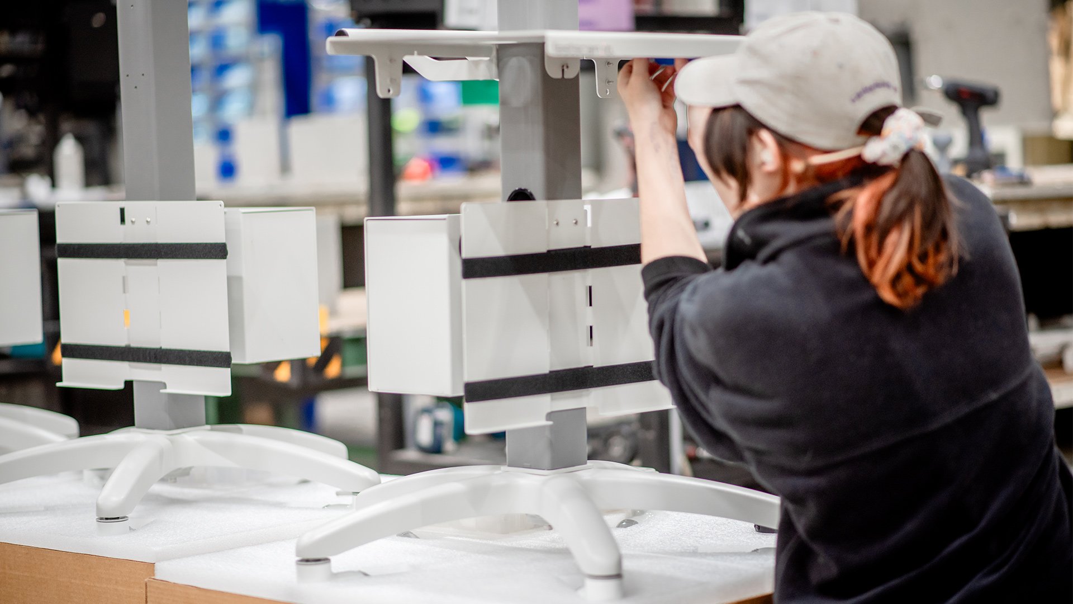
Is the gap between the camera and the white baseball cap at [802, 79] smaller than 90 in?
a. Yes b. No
a
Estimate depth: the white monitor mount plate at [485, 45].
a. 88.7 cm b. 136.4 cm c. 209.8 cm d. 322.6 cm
c
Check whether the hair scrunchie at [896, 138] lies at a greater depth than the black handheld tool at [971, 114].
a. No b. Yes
a
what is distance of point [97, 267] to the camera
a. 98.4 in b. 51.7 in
a
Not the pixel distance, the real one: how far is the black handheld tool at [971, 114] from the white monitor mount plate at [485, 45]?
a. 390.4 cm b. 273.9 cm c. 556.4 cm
b
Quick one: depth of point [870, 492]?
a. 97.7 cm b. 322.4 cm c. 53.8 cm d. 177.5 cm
d
